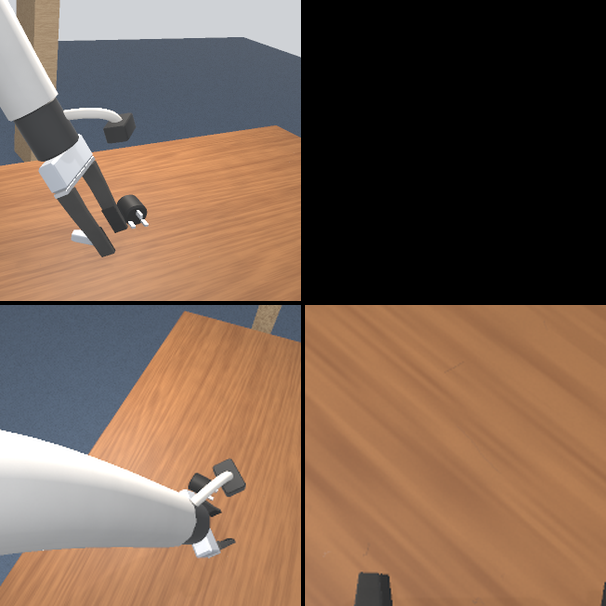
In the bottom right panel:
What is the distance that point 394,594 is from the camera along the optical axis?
0.538 feet

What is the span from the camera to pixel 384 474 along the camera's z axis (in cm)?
17.6

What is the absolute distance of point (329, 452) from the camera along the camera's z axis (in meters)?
0.18

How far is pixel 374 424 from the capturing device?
0.18m

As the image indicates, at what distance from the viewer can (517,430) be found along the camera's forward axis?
18.6 cm

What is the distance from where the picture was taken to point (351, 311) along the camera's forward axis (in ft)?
0.64

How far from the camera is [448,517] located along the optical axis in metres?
0.17

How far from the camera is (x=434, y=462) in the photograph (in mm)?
179

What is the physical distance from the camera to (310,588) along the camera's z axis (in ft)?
0.53
